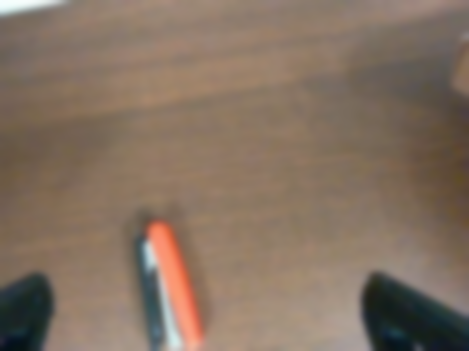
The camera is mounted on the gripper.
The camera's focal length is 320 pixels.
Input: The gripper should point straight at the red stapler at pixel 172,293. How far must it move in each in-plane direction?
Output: 30 millimeters to the left / 126 millimeters down.
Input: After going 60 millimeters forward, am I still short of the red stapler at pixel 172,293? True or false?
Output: True.
